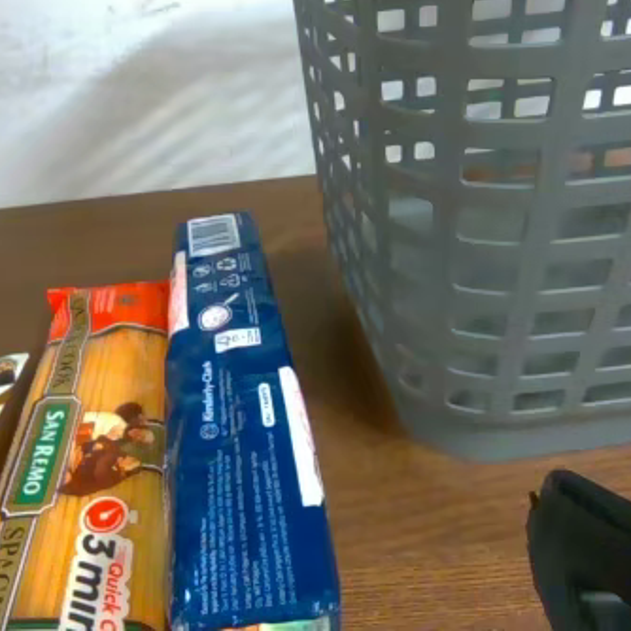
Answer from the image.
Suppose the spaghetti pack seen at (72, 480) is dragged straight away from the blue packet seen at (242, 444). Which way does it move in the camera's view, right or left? Left
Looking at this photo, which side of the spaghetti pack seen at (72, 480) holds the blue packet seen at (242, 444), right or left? Right
